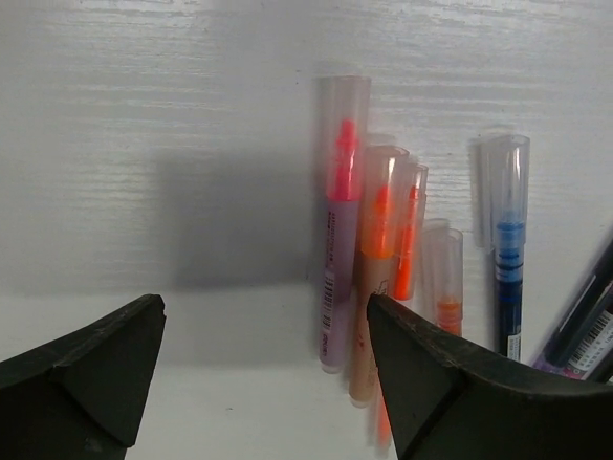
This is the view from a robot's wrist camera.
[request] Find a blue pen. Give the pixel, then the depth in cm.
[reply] [507, 263], 15.6 centimeters
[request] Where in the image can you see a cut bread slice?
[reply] No cut bread slice in this image
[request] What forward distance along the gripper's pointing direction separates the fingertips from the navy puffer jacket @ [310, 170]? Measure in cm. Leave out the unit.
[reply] Not visible
